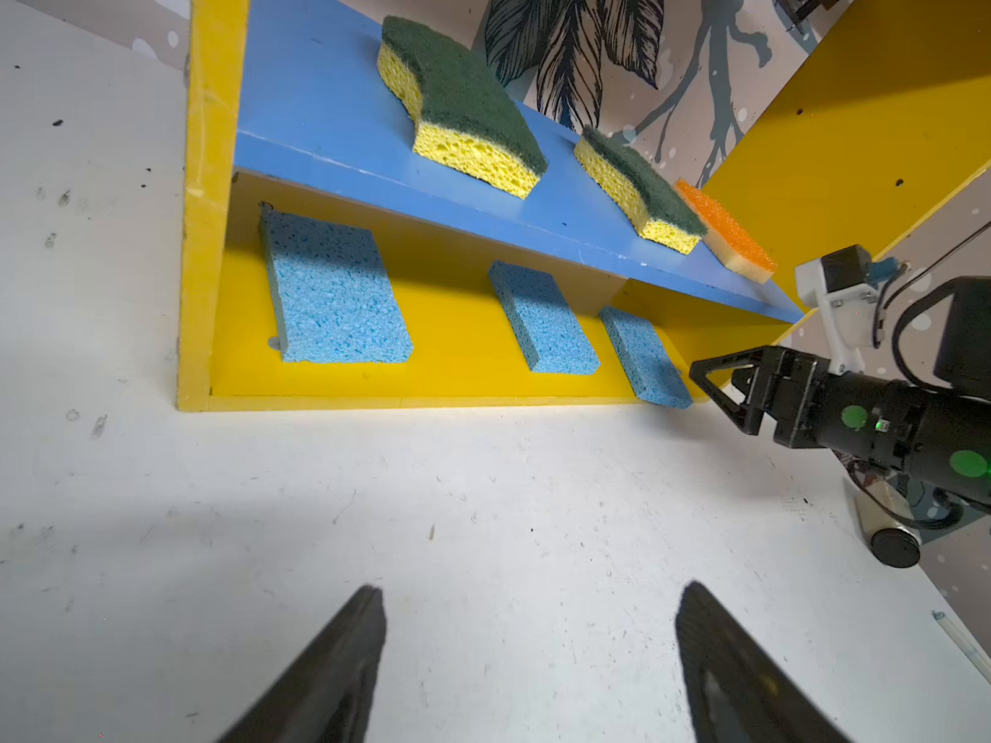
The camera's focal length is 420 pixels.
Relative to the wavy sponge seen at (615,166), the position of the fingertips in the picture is lower.
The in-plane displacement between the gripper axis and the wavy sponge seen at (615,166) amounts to 69 mm right and 70 mm up.
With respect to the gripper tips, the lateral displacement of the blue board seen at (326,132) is 74 mm left.
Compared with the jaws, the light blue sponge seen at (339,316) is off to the left.
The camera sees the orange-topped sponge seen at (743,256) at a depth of 372 mm.
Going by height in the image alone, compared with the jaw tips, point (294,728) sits lower.
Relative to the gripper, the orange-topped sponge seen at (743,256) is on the right.
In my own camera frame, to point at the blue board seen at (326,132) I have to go up.
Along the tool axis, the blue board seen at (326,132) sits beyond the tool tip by 118 mm.
